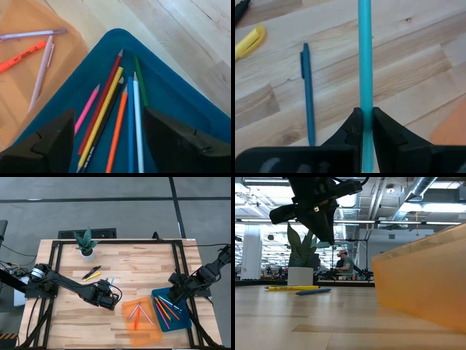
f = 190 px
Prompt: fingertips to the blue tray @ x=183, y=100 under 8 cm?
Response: nope

